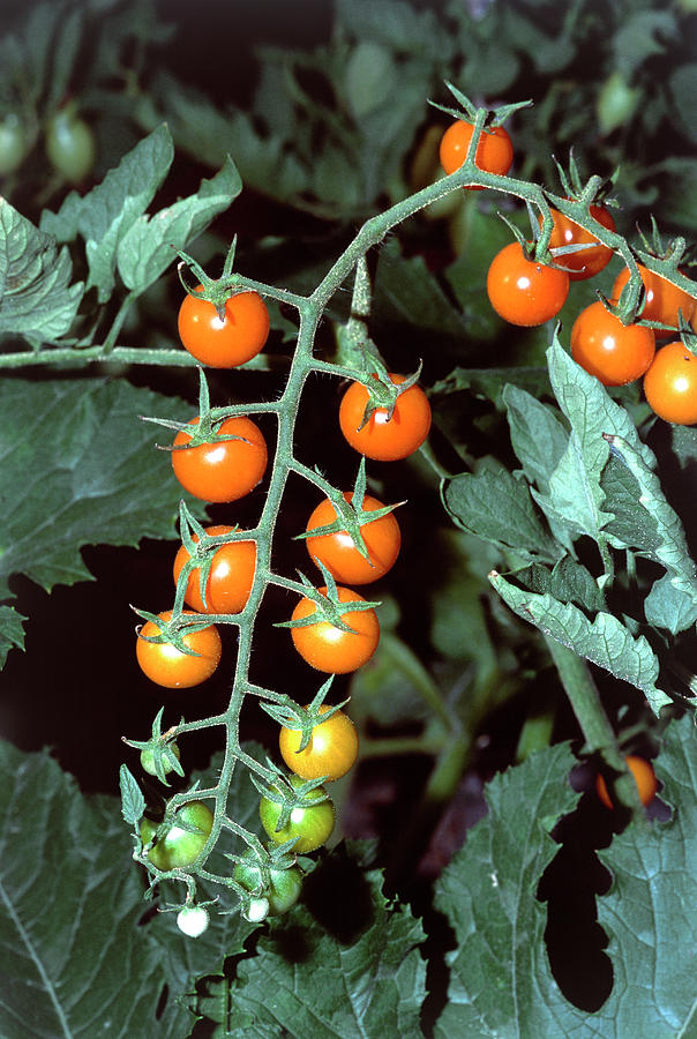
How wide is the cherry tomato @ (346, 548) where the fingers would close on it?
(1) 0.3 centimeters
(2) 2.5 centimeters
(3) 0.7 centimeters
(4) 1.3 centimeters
(2)
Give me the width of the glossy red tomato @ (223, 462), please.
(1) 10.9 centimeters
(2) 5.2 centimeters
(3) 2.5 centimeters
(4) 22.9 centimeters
(3)
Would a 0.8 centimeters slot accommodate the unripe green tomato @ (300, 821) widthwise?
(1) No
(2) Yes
(1)
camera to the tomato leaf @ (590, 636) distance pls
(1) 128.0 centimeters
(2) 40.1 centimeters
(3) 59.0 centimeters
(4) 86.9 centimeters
(2)
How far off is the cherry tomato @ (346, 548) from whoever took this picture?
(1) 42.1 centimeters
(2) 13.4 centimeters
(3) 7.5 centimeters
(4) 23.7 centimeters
(1)
